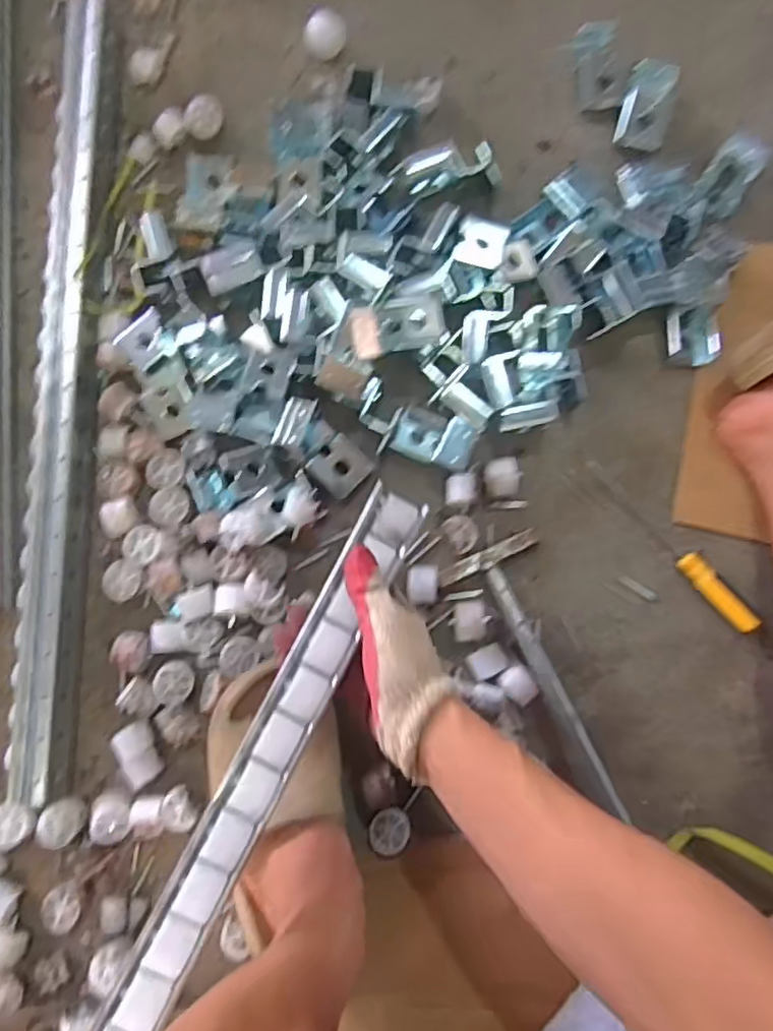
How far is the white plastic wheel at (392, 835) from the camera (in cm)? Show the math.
Endpoints: (389, 807), (389, 858)
Physical span ≈ 4.6 cm
Apparent span = 858 − 807 = 51 px
Focal length ≈ 640 px
Depth = focal length × physical span ÷ apparent span = 640 × 4.6 ÷ 51 = 57.7 cm
